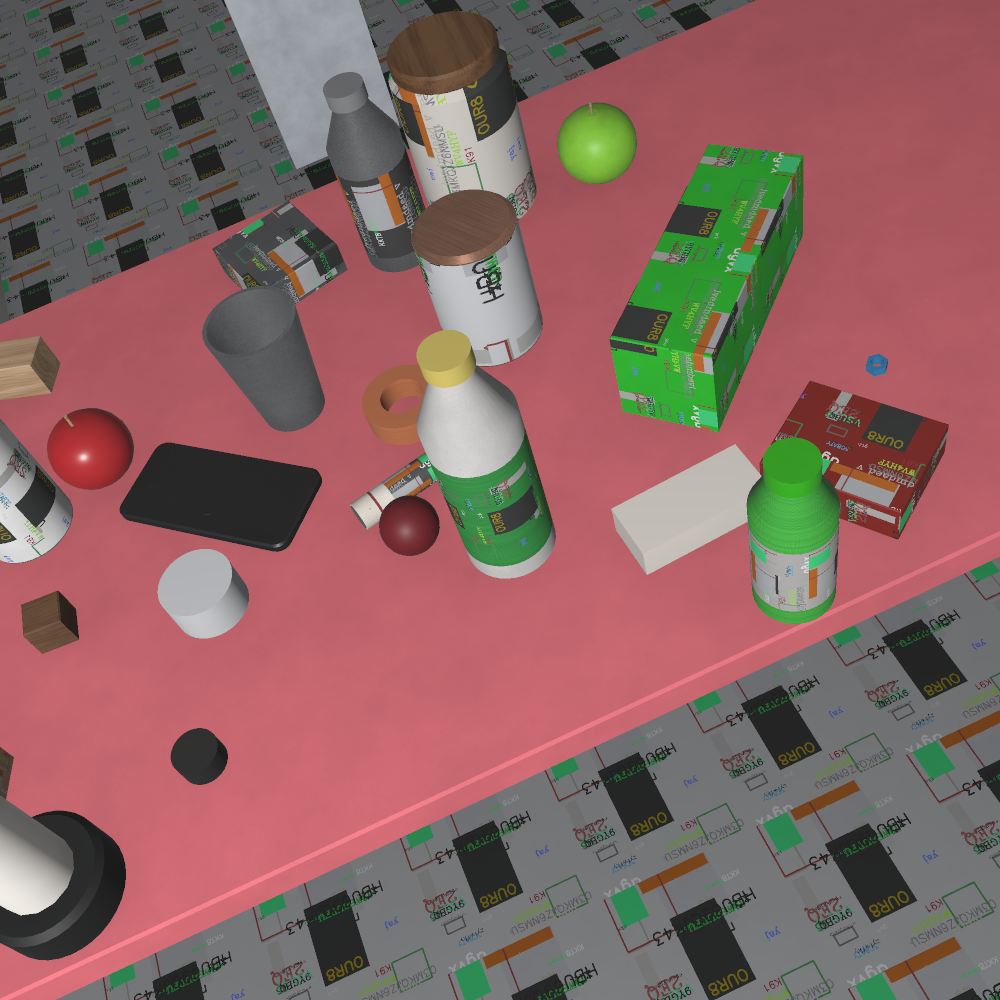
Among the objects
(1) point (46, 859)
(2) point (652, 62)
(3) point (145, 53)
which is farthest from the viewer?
(3) point (145, 53)

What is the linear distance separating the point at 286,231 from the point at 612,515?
38.9 centimetres

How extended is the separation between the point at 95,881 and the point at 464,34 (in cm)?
62.0

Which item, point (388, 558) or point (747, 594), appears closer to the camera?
point (747, 594)

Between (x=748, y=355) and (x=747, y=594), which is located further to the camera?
(x=748, y=355)

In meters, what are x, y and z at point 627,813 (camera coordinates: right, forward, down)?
(0.151, 1.393, 0.371)

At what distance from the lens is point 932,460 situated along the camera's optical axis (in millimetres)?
718

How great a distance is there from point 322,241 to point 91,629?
1.166 ft

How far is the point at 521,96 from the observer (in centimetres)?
224.6

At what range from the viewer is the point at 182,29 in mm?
2648

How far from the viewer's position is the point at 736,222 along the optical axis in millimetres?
795

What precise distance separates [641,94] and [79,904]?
76.8 centimetres

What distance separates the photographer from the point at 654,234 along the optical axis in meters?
0.914

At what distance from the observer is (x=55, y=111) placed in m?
2.557

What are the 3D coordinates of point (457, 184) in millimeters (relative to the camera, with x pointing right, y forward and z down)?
(-33, 905, -243)

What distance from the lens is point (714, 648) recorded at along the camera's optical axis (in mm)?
699

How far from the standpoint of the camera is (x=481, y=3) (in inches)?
96.87

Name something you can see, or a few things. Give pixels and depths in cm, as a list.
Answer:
- block (687, 509): 73.0 cm
- ball (409, 525): 75.3 cm
